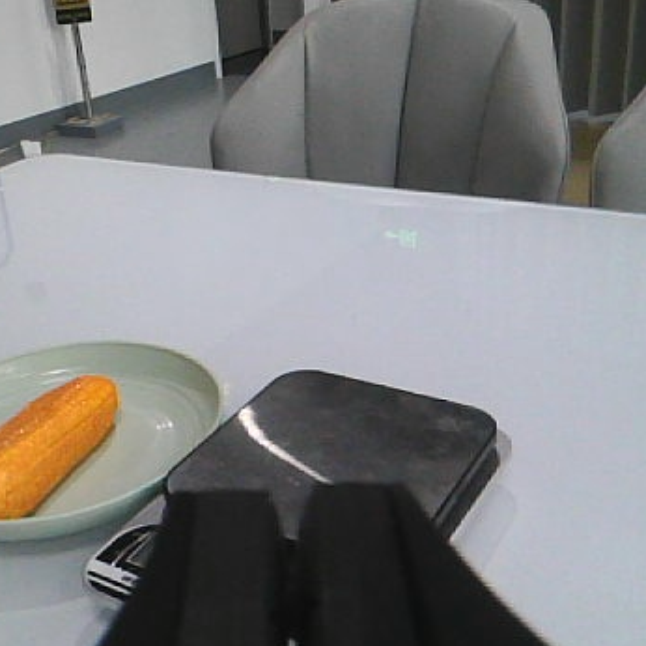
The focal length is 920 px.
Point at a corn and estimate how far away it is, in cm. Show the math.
Pixel: (10, 471)
Endpoints: (8, 422), (65, 479)
Apparent size = √((65 − 8)² + (479 − 422)²) = 81 px
Actual size ≈ 4.4 cm
Depth = focal length × actual size / apparent size = 920 × 4.4 / 81 = 50.0 cm
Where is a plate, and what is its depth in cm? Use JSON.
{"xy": [168, 411], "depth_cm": 57.7}
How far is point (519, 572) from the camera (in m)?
0.44
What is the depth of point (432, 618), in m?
0.09
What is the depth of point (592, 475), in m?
0.50
